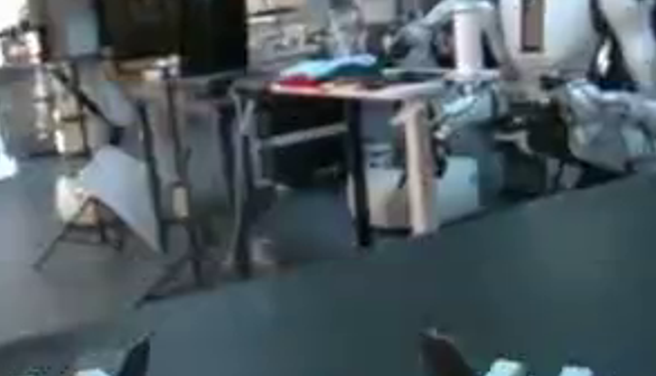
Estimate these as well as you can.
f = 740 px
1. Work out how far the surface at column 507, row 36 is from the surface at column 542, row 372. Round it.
2.0m
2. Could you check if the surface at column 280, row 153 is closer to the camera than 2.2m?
no
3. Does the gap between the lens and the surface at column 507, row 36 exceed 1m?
yes
